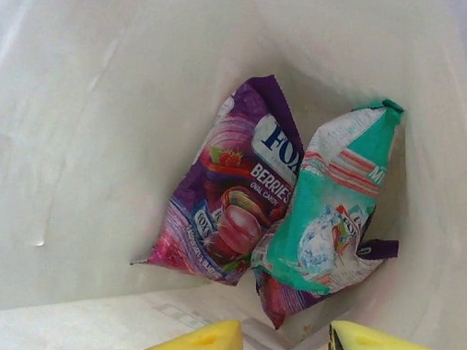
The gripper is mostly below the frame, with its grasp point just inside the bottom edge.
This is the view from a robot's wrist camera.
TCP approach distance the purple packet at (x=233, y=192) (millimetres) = 188
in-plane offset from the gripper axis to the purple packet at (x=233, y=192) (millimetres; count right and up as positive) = (-38, -45)
